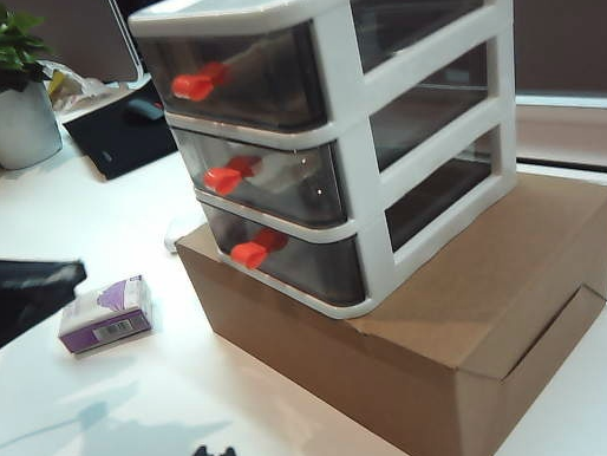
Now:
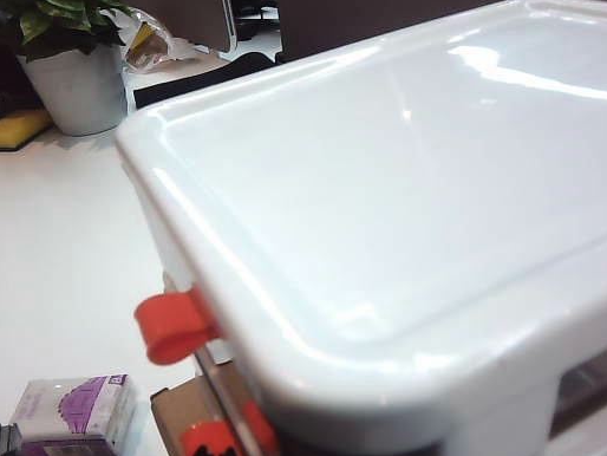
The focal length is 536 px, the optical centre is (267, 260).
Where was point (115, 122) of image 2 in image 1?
[53, 150]
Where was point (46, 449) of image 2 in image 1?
[95, 333]
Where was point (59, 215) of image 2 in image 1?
[32, 220]
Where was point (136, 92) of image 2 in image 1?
[64, 125]
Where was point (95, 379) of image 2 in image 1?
[118, 283]
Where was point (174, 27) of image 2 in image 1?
[81, 72]
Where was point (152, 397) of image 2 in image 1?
[175, 242]
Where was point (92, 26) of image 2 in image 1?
[24, 64]
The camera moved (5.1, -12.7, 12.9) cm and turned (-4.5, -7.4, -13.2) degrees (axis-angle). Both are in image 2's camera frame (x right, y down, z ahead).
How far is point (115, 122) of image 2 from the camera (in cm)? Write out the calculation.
Match in image 1: (53, 150)
Lens distortion: small
Corrected for the turn = (53, 150) rotated by (4.5, 7.4, 13.2) degrees = (160, 73)
Parallax in y = 73 - 122 = -49 px
Pixels from centre = 73 - 260 = -187 px
Depth = (focal length · move down - pixels from centre · move ahead) / parallax = (536 · (-12.7) - (-187) · 12.9) / (-49) = (-6807.2 - (-2412.3)) / (-49) = -4394.9 / (-49) = 89.7 cm
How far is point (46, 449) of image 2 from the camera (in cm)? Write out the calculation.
Match in image 1: (95, 333)
Lens distortion: small
Corrected for the turn = (95, 333) rotated by (4.5, 7.4, 13.2) degrees = (162, 257)
Parallax in y = 257 - 449 = -192 px
Pixels from centre = 257 - 260 = -3 px
Depth = (focal length · move down - pixels from centre · move ahead) / parallax = (536 · (-12.7) - (-3) · 12.9) / (-192) = (-6807.2 - (-38.7)) / (-192) = -6768.5 / (-192) = 35.3 cm
